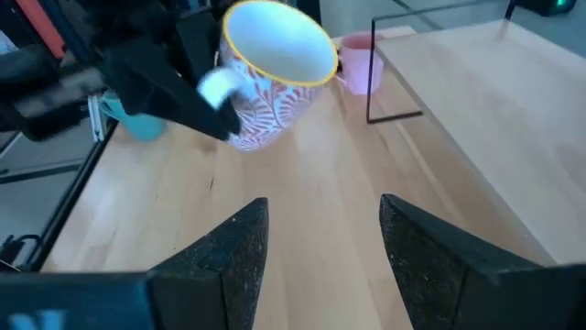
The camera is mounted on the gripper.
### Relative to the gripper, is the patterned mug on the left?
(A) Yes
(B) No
(A)

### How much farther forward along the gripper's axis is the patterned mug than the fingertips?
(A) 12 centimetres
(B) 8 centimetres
(B)

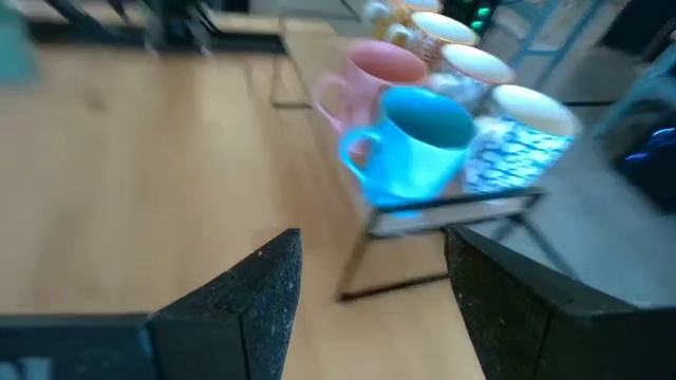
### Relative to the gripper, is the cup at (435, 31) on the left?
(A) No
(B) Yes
(A)

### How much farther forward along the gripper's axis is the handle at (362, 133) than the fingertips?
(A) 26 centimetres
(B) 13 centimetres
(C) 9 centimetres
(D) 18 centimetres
(D)

